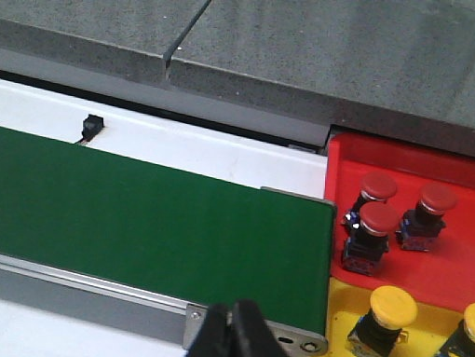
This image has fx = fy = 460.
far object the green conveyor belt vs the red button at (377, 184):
The red button.
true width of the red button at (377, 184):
3.7 cm.
